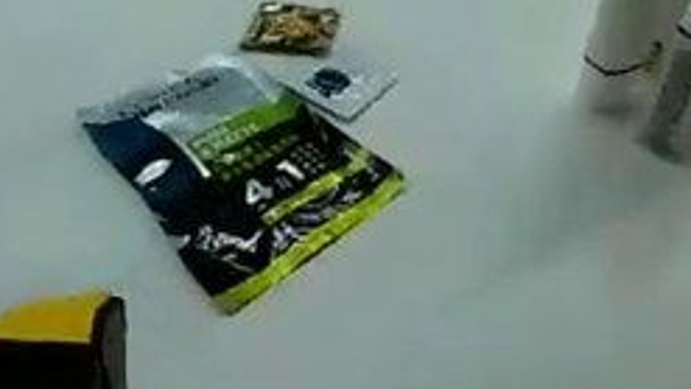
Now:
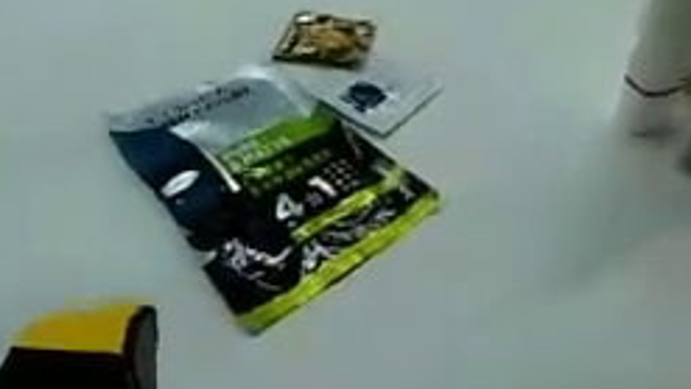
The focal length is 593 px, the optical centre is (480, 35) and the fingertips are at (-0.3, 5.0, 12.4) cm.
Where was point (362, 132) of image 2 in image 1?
[328, 117]
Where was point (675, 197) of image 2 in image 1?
[635, 172]
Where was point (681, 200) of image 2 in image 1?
[641, 174]
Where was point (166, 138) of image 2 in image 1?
[139, 128]
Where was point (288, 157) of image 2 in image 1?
[257, 143]
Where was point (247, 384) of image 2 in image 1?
[221, 365]
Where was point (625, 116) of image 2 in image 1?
[584, 94]
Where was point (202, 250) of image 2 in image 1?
[176, 235]
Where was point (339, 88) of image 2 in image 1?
[305, 74]
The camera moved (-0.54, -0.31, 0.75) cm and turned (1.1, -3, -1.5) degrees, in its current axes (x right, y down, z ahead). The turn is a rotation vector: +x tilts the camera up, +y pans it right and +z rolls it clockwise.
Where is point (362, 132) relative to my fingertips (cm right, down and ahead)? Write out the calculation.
Match in image 1: (328, 117)
Lens distortion: small
Without the rotation = (328, 117) rotated by (-1.1, 3, 1.5) degrees = (358, 124)
Disparity in y = 124 - 132 = -8 px, too small to triangulate
Depth by eye ≈ 32.8 cm
Right of the camera ≈ -6.7 cm
Down from the camera ≈ 5.5 cm
From the fingertips = (right, down, depth) - fingertips = (-6.7, 5.5, 32.8) - (-0.3, 5.0, 12.4) = (-6.4, 0.5, 20.4) cm
Between the fingers? no
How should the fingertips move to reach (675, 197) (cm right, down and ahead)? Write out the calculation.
Match in image 1: (635, 172)
Lens distortion: too large to triangulate
Depth by eye ≈ 31.7 cm
Right of the camera ≈ 11.1 cm
Down from the camera ≈ 9.2 cm
From the fingertips = (right, down, depth) - fingertips = (11.1, 9.2, 31.7) - (-0.3, 5.0, 12.4) = (11.4, 4.2, 19.3) cm
Between the fingers? no
